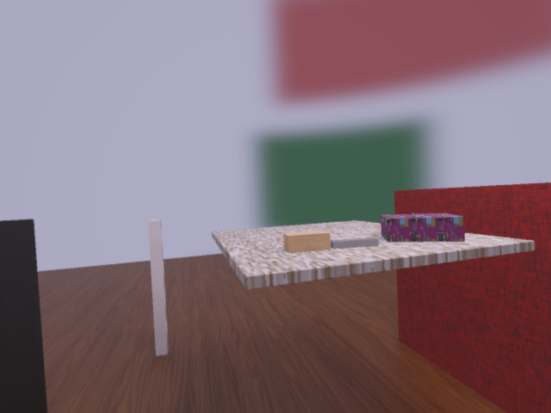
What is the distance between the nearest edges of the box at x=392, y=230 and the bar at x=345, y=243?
6.1 centimeters.

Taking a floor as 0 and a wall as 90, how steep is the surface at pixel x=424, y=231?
90°.

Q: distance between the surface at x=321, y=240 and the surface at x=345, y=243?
7.9 centimeters.

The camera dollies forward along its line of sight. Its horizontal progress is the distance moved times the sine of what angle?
88°.

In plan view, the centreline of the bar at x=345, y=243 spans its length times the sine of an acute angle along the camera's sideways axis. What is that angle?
84°.

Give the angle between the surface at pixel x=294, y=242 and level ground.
90°.

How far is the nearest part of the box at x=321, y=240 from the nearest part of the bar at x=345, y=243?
1.1 centimeters.

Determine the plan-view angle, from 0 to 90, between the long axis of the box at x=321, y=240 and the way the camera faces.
78°.

